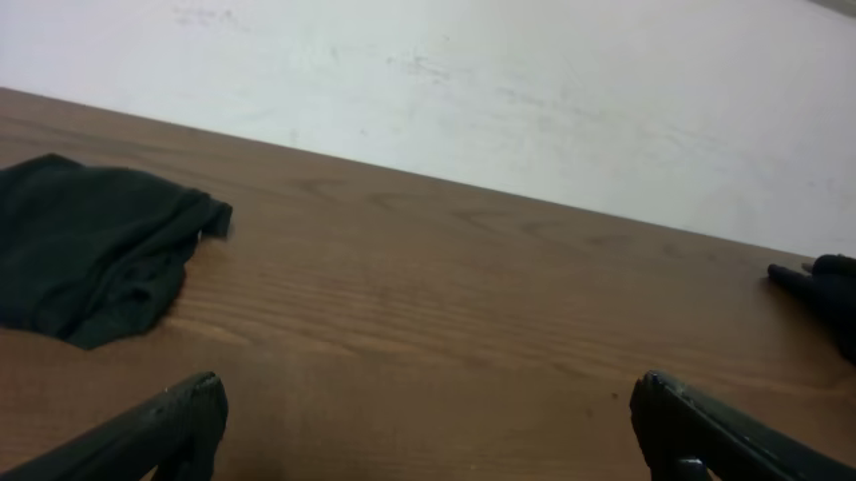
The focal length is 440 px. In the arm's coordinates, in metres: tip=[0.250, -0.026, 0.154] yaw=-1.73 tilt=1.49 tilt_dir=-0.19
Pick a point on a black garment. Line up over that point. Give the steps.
Black garment: at (102, 225)
Where the gripper would land: below the picture
Gap right in the picture: about -0.209 m
Gap up in the picture: about 0.212 m
Picture right, in the arm's axes = (cos(yaw), sin(yaw)) = (cos(-1.73), sin(-1.73)) = (-0.159, -0.987)
Picture up, in the arm's axes = (-sin(yaw), cos(yaw)) = (0.987, -0.159)
Move = gap right * picture right + gap up * picture up = -0.209 * (-0.159, -0.987) + 0.212 * (0.987, -0.159) = (0.242, 0.173) m
New position = tip + move = (0.250, -0.026) + (0.242, 0.173) = (0.492, 0.147) m
Length of the move = sqrt(0.242^2 + 0.173^2) = 0.297 m
Lined up already (within 0.02 m)? 0.297 >= 0.02, so no
